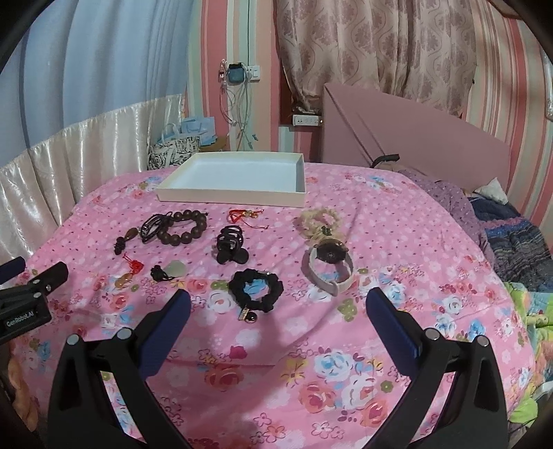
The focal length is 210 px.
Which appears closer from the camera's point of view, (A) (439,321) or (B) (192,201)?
(A) (439,321)

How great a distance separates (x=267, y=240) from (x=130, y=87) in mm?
728

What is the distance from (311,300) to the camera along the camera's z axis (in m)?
0.246

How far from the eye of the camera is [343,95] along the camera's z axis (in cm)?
94.2

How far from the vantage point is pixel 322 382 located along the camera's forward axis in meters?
0.163

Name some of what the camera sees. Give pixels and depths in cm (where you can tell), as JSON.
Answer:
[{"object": "black scrunchie", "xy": [256, 290], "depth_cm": 25.8}, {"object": "pink headboard", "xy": [414, 134], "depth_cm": 101.4}, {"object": "grey watch", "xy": [326, 268], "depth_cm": 29.1}, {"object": "cream bead bracelet", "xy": [318, 221]}]

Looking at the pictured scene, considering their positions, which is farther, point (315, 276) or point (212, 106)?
point (212, 106)

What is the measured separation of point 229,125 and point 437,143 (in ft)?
4.390

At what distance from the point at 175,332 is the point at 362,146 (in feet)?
3.955

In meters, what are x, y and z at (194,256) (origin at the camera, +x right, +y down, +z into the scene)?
(-0.125, 0.045, 0.302)

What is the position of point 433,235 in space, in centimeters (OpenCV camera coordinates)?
(31.3, 1.7, 34.2)

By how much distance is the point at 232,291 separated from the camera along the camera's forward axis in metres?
0.250

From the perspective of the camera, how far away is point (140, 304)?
0.731ft

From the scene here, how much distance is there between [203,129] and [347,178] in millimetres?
901

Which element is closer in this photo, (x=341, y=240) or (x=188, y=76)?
(x=341, y=240)

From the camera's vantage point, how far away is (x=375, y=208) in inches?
16.24

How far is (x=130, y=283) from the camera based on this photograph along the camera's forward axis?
25.0 centimetres

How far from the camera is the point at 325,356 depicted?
0.185 metres
